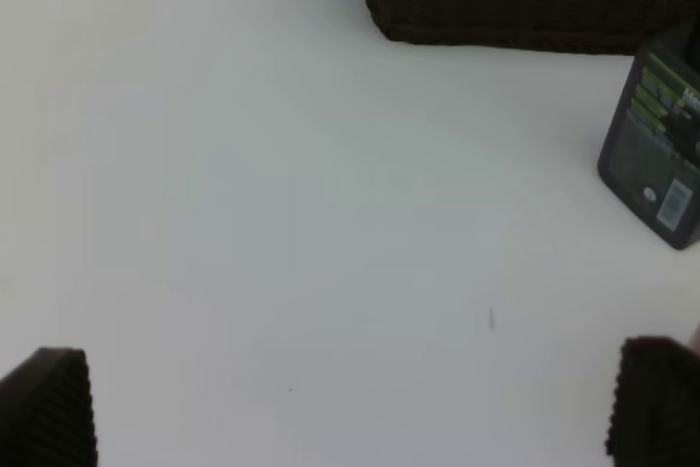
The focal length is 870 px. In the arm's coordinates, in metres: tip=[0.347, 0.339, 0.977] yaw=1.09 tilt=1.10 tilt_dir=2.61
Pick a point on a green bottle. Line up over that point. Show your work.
Green bottle: pixel (692, 132)
Where the gripper would land: below the picture
Gap right in the picture ≈ 0.175 m
Gap up in the picture ≈ 0.199 m
Picture right, in the arm's axes = (cos(yaw), sin(yaw)) = (cos(1.09), sin(1.09)) = (0.462, 0.887)
Picture up, in the arm's axes = (-sin(yaw), cos(yaw)) = (-0.887, 0.462)
Move = gap right × picture right + gap up × picture up = 0.175 × (0.462, 0.887) + 0.199 × (-0.887, 0.462) = (-0.096, 0.247) m
Target = tip + move = (0.347, 0.339) + (-0.096, 0.247) = (0.251, 0.586) m
Length of the move = √((-0.096)² + 0.247²) = 0.265 m
Already lined up (within 0.02 m)? 0.265 ≥ 0.02, so no
